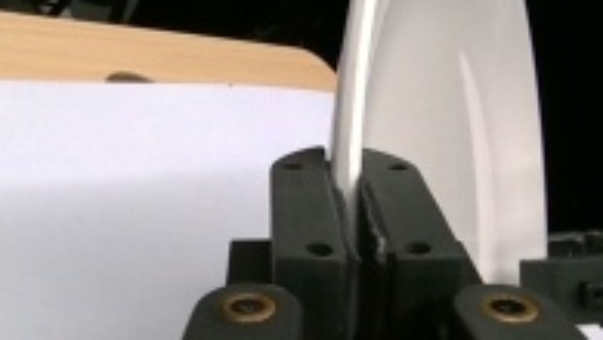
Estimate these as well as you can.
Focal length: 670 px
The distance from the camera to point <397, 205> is 94 millimeters.
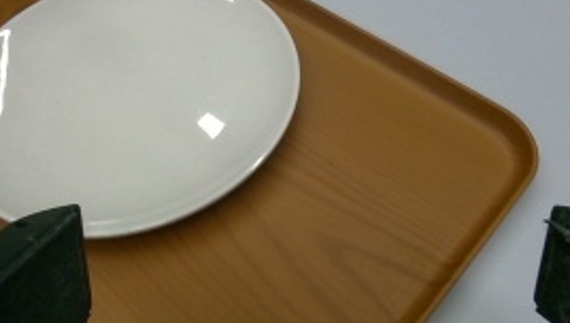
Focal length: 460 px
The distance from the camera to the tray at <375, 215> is 235 millimeters.
